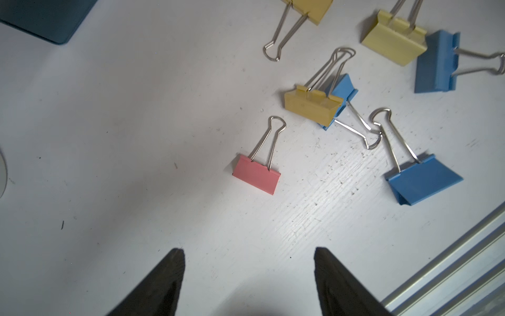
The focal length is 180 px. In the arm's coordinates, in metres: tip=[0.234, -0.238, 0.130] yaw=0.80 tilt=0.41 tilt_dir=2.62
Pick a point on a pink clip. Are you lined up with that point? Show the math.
Pink clip: pixel (250, 171)
Where the gripper would land: (260, 190)
Offset right in the image ≈ -0.011 m
Offset up in the image ≈ 0.024 m
Image right, in the arm's axes = (cos(yaw), sin(yaw)) = (cos(0.80), sin(0.80)) = (0.697, 0.717)
Image up, in the arm's axes = (-sin(yaw), cos(yaw)) = (-0.717, 0.697)
Move = offset right · image right + offset up · image up = -0.011 · (0.697, 0.717) + 0.024 · (-0.717, 0.697) = (-0.025, 0.009) m
Goal = tip + move = (0.234, -0.238) + (-0.025, 0.009) = (0.209, -0.229) m
Distance to move = √((-0.025)² + 0.009²) = 0.027 m
Lined up (within 0.02 m)? 0.027 ≥ 0.02, so no
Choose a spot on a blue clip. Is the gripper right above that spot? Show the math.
Blue clip: pixel (416, 182)
Where the gripper would land: (260, 190)
Offset right in the image ≈ 0.161 m
Offset up in the image ≈ 0.015 m
Image right, in the arm's axes = (cos(yaw), sin(yaw)) = (cos(0.80), sin(0.80)) = (0.697, 0.717)
Image up, in the arm's axes = (-sin(yaw), cos(yaw)) = (-0.717, 0.697)
Move = offset right · image right + offset up · image up = 0.161 · (0.697, 0.717) + 0.015 · (-0.717, 0.697) = (0.101, 0.126) m
Goal = tip + move = (0.234, -0.238) + (0.101, 0.126) = (0.335, -0.112) m
Distance to move = √(0.101² + 0.126²) = 0.161 m
Lined up (within 0.02 m)? 0.161 ≥ 0.02, so no
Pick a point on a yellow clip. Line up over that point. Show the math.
Yellow clip: pixel (395, 38)
Where the gripper would land: (260, 190)
Offset right in the image ≈ 0.132 m
Offset up in the image ≈ 0.147 m
Image right, in the arm's axes = (cos(yaw), sin(yaw)) = (cos(0.80), sin(0.80)) = (0.697, 0.717)
Image up, in the arm's axes = (-sin(yaw), cos(yaw)) = (-0.717, 0.697)
Move = offset right · image right + offset up · image up = 0.132 · (0.697, 0.717) + 0.147 · (-0.717, 0.697) = (-0.013, 0.197) m
Goal = tip + move = (0.234, -0.238) + (-0.013, 0.197) = (0.221, -0.041) m
Distance to move = √((-0.013)² + 0.197²) = 0.197 m
Lined up before the move (within 0.02 m)? 0.197 ≥ 0.02, so no
